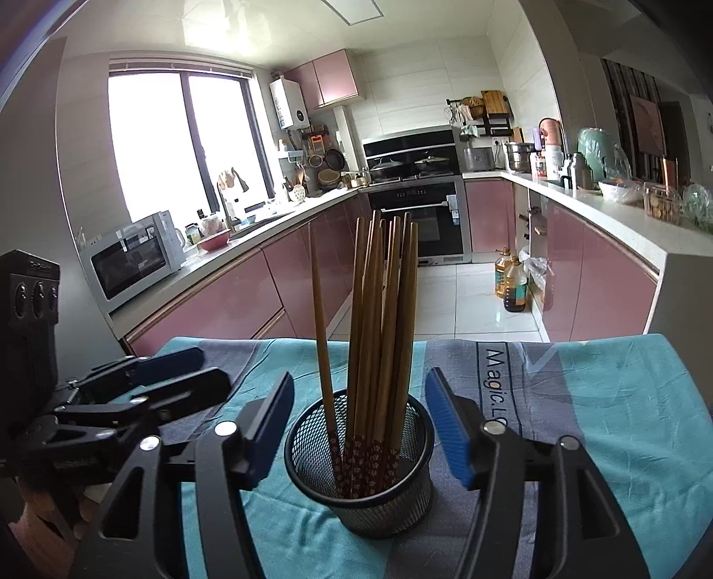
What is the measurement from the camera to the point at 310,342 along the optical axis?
393 millimetres

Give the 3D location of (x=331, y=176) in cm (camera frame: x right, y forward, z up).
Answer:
(-27.0, 255.1, 134.8)

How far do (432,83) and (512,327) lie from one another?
235.5 centimetres

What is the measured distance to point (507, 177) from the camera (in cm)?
154.2

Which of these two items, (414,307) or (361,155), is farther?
(361,155)

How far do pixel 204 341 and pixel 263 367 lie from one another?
0.19 m

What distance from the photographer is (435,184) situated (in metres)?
2.00

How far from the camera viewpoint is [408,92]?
2.04 metres

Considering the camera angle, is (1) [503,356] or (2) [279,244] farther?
(2) [279,244]

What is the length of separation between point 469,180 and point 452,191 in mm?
165

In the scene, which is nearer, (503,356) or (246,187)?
(503,356)

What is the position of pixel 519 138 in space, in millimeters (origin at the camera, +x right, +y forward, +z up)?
(1445, 1789, 1525)

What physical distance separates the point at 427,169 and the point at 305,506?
94.70 inches

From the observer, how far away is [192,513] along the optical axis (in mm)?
183

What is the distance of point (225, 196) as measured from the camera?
4.847ft

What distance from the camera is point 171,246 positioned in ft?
2.80

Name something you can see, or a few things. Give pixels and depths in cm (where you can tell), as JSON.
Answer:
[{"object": "dark oven", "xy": [419, 218]}, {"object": "microwave", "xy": [134, 258], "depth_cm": 71.6}, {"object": "black mesh cup", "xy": [363, 503]}]

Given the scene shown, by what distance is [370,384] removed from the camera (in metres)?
0.17
